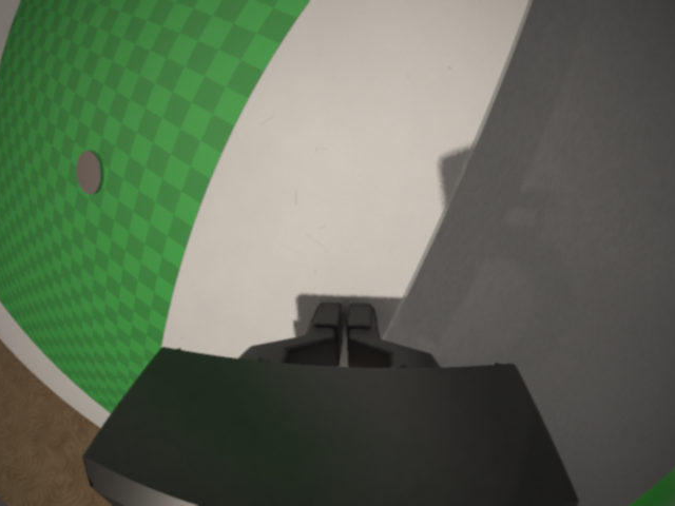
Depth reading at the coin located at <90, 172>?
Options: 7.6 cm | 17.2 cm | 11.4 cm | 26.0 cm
11.4 cm
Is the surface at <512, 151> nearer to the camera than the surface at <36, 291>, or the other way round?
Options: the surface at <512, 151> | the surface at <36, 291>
the surface at <36, 291>
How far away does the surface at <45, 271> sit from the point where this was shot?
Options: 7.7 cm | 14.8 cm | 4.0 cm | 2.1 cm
14.8 cm
